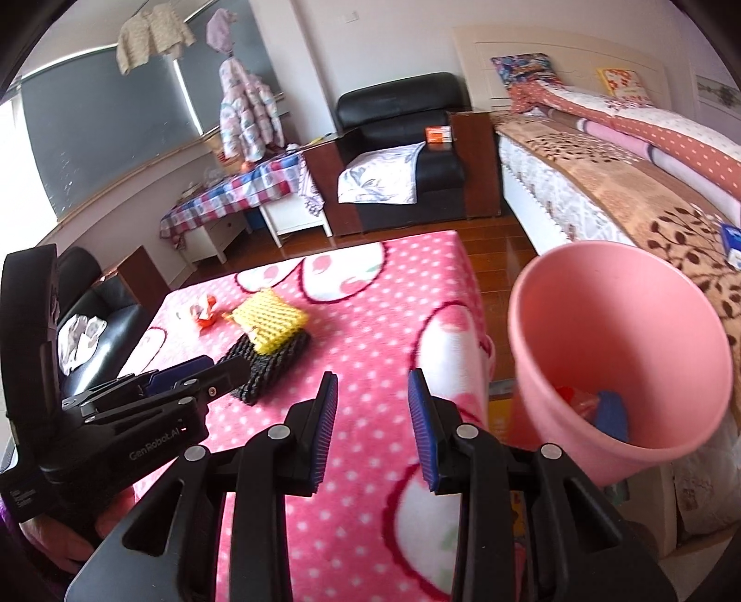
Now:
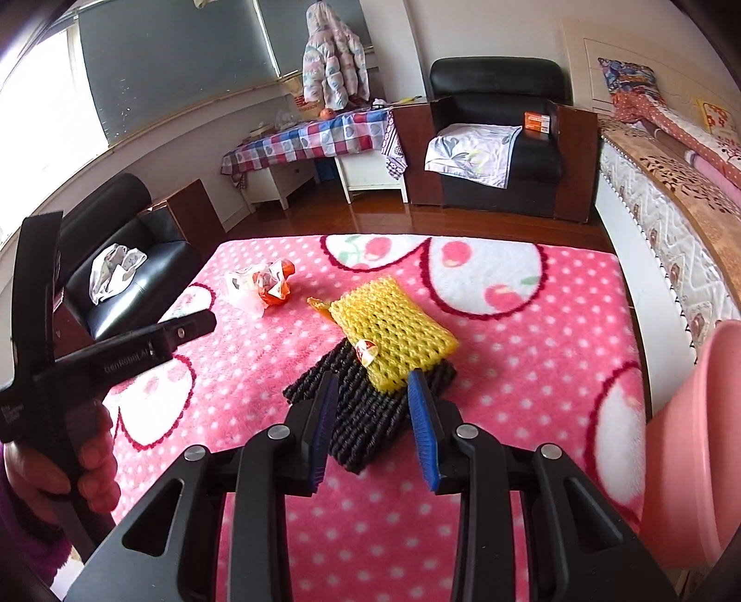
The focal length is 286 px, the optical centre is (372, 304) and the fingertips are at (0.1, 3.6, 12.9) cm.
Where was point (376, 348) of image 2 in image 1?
[257, 329]
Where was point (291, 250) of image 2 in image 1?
[215, 288]
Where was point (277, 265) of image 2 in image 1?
[203, 297]
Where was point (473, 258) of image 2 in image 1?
[333, 263]
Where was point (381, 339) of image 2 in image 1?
[260, 324]
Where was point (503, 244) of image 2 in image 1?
[356, 248]
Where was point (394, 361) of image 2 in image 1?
[267, 334]
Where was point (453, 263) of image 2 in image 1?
[319, 271]
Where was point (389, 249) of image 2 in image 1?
[277, 272]
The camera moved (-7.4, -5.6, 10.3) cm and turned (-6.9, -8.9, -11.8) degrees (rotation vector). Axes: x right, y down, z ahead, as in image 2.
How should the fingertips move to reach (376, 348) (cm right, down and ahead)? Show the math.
Same point in image 1: (257, 329)
Lens distortion: small
With the camera's turn undone = (257, 329) rotated by (6.9, 8.9, 11.8) degrees = (307, 276)
Shift in y = 276 - 348 = -72 px
Pixels from centre = 276 - 304 = -28 px
Depth = (focal length * move down - pixels from centre * move ahead) / shift = (286 * (-5.6) - (-28) * 10.3) / (-72) = (-1601.6 - (-288.4)) / (-72) = -1313.2 / (-72) = 18.2 cm
Right of the camera = (x - centre x) * depth / focal length = (376 - 372) * 18.2 / 286 = 0.3 cm
Down from the camera = (y - centre y) * depth / focal length = (348 - 304) * 18.2 / 286 = 2.8 cm
From the fingertips = (right, down, depth) - fingertips = (0.3, 2.8, 18.2) - (0.1, 3.6, 12.9) = (0.2, -0.8, 5.3) cm
Would closing now pinch that exact spot? no
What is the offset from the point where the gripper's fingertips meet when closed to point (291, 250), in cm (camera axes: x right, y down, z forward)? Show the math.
Same point in image 1: (215, 288)
Lens distortion: too large to triangulate
Estimated depth ≈ 34.2 cm
Right of the camera ≈ -10.1 cm
Down from the camera ≈ -6.8 cm
From the fingertips = (right, down, depth) - fingertips = (-10.1, -6.8, 34.2) - (0.1, 3.6, 12.9) = (-10.2, -10.4, 21.3) cm
Would closing now pinch that exact spot? no
